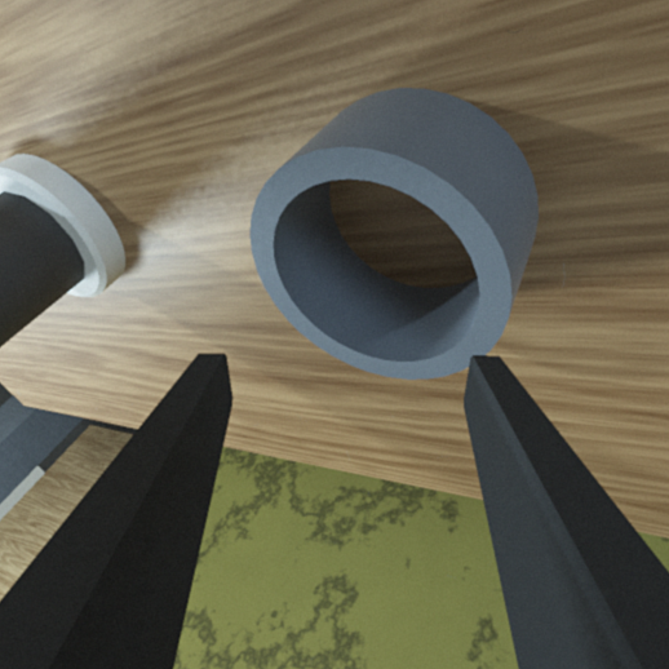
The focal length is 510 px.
**dist the surface at (x=439, y=220) to the surface at (x=252, y=391)? [millimetres] Just the number.**
207

**Work out whether the surface at (x=382, y=532) or the surface at (x=439, y=220) is the more distant one.**
surface at (x=382, y=532)

**In this picture, how far from the camera is the surface at (x=664, y=490)? [millimetres] Just the number.**
249

